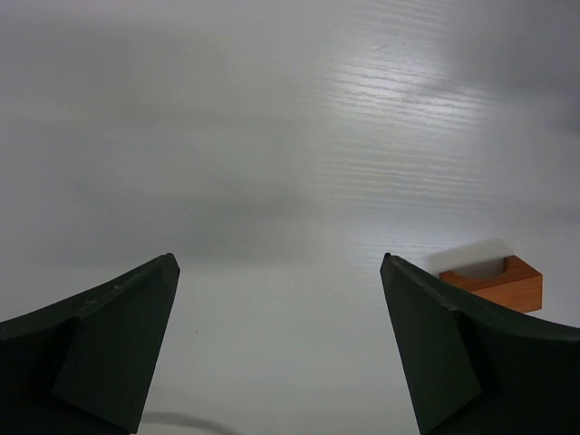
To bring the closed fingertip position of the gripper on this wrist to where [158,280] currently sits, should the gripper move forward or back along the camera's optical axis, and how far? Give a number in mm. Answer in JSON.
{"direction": "back", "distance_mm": 22}

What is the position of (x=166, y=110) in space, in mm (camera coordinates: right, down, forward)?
(-77, -65, 213)

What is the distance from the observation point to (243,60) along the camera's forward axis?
0.673 feet

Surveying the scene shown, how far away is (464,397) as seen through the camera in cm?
7.7

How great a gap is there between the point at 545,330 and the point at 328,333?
224 mm

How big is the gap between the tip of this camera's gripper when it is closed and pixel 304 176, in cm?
9.5

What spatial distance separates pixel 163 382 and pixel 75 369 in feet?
0.785

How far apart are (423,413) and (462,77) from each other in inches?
7.59

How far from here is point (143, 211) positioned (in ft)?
0.772

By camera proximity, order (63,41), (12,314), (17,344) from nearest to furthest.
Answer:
1. (17,344)
2. (63,41)
3. (12,314)

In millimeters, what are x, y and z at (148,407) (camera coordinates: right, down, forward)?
(-123, 161, 298)

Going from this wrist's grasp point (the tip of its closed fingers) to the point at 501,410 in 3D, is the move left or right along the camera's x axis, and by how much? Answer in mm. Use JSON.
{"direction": "right", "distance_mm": 46}

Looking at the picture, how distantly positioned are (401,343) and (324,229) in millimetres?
131

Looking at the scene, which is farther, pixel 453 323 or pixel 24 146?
pixel 24 146

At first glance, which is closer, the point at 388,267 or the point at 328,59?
the point at 388,267

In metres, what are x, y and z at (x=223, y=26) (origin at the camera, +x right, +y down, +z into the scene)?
(-0.039, -0.107, 0.198)

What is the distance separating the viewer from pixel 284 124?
21.9cm

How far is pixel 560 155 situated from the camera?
0.235 m

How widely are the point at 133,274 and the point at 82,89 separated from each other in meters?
0.148

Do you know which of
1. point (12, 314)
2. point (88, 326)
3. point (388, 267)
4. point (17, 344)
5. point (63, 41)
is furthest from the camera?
point (12, 314)

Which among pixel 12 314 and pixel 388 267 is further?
pixel 12 314

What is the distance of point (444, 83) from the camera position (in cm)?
21.5

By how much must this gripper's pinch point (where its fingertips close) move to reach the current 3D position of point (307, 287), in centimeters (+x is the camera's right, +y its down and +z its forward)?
(1.7, 3.3, 11.4)

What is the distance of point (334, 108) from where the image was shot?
0.713 ft

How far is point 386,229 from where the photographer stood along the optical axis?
0.249m

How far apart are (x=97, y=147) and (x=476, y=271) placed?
0.276 m

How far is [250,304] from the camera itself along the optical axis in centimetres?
26.6
